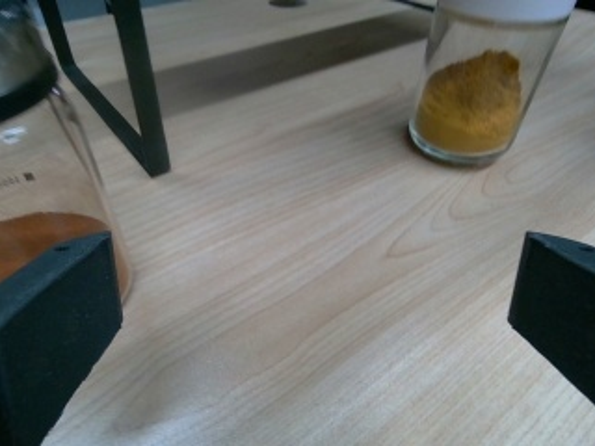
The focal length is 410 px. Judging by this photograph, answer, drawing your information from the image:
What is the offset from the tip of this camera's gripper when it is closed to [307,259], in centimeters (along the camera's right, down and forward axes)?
(0.2, 1.2, 10.6)

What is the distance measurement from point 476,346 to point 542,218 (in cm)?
11.4

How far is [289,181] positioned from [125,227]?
4.28 inches

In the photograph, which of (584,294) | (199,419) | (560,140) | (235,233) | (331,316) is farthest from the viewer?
(560,140)

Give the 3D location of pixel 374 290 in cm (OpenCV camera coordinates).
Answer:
(3.8, 3.4, 20.5)

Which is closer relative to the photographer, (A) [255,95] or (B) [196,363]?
(B) [196,363]

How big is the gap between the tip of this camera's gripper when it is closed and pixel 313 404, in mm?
79

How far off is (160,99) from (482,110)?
0.876 feet

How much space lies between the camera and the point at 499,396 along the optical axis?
166mm

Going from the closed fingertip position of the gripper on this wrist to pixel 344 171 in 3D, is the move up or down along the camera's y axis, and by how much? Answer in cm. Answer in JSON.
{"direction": "up", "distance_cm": 4.3}

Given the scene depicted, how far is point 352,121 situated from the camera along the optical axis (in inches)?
13.46

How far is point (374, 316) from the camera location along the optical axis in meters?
0.193

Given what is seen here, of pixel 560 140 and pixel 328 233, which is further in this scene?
pixel 560 140

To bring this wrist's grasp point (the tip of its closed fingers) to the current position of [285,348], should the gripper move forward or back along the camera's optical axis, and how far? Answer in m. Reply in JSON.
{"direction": "forward", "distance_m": 0.064}

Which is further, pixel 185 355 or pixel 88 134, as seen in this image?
pixel 88 134

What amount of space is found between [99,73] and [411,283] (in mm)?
371

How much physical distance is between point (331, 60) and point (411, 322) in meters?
0.344

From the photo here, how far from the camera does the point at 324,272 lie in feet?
0.697

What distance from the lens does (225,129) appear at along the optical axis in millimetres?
324

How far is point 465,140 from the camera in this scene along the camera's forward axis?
0.916 feet

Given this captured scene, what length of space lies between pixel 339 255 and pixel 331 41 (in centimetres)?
37.2

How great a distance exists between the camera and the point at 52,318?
6.6 centimetres

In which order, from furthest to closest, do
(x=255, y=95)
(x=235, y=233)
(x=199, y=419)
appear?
(x=255, y=95)
(x=235, y=233)
(x=199, y=419)

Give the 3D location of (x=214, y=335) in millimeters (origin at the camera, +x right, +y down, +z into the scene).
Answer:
(-38, 51, 181)

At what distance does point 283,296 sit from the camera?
0.199 meters

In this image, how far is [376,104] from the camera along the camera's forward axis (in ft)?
1.206

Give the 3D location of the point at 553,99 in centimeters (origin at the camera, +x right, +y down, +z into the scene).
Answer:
(23.5, -11.4, 38.5)
